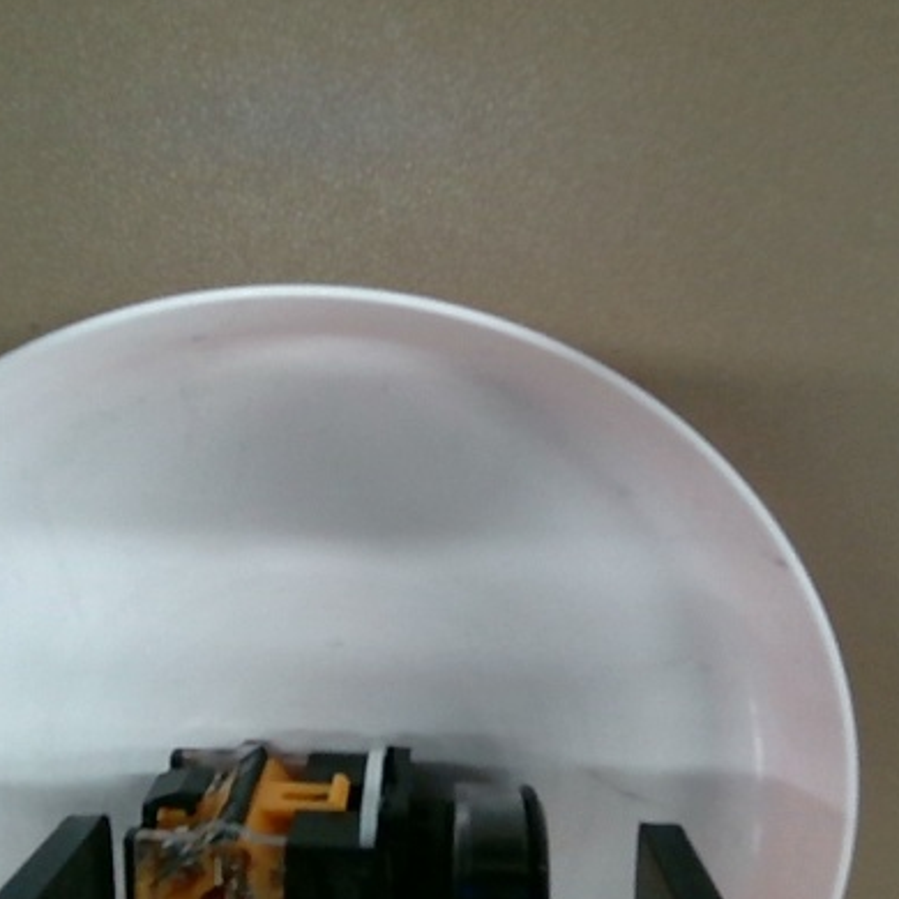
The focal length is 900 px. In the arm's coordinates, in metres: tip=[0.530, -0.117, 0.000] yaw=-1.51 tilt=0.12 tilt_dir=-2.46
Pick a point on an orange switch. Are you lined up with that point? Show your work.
Orange switch: pixel (323, 888)
Where the gripper would land: (382, 845)
Error right in the image ≈ -0.010 m
Error up in the image ≈ 0.008 m, after correcting for the viewing angle (in raw pixels, the point is below the landing spot)
Image right, in the arm's axes = (cos(yaw), sin(yaw)) = (cos(-1.51), sin(-1.51)) = (0.061, -0.998)
Image up, in the arm's axes = (-sin(yaw), cos(yaw)) = (0.998, 0.061)
Move = error right × image right + error up × image up = -0.010 × (0.061, -0.998) + 0.008 × (0.998, 0.061) = (0.007, 0.010) m
New position = tip + move = (0.530, -0.117) + (0.007, 0.010) = (0.537, -0.107) m
Length of the move = √(0.007² + 0.010²) = 0.012 m
Lined up (within 0.02 m)? 0.012 < 0.02, so yes
